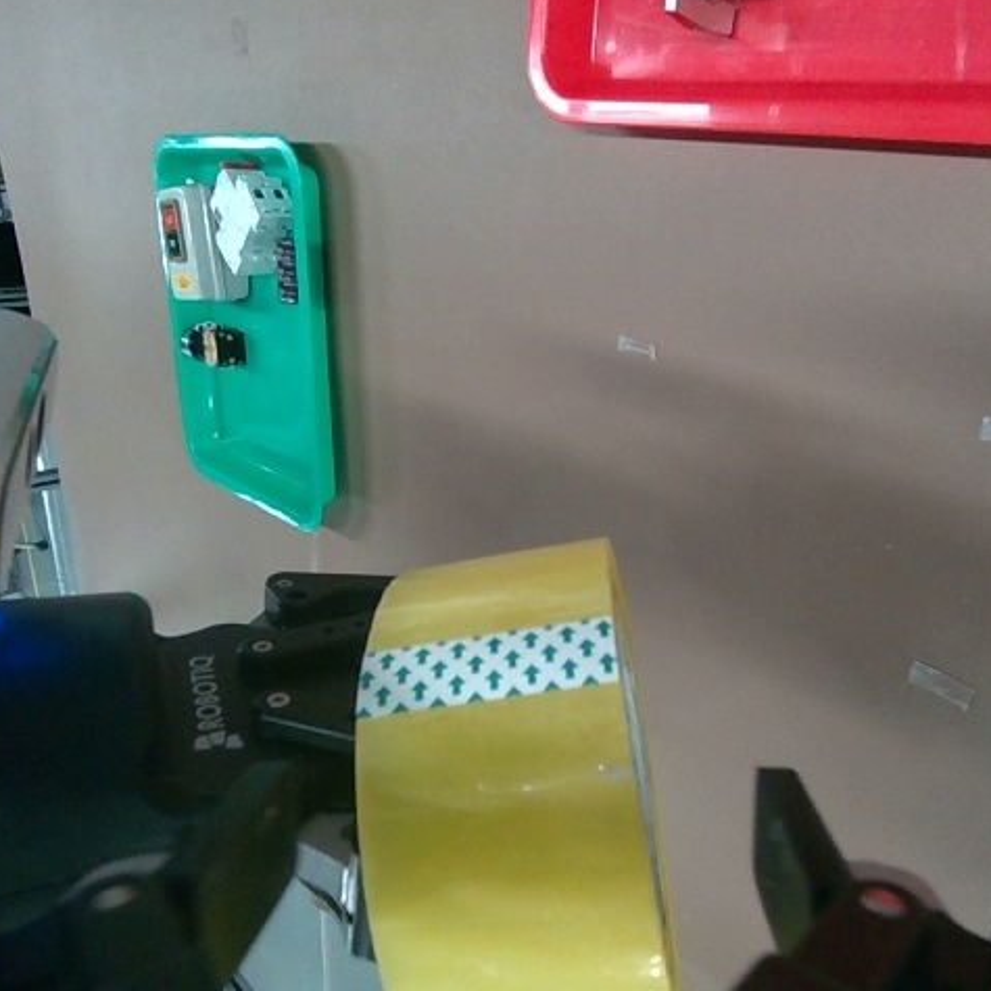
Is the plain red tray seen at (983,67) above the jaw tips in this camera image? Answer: yes
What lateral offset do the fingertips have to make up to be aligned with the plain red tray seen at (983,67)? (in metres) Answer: right 0.172 m
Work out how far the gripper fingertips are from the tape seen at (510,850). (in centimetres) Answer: 1.4 cm
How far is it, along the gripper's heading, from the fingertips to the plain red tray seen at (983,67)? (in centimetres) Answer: 18.1 cm
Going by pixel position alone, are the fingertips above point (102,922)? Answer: yes
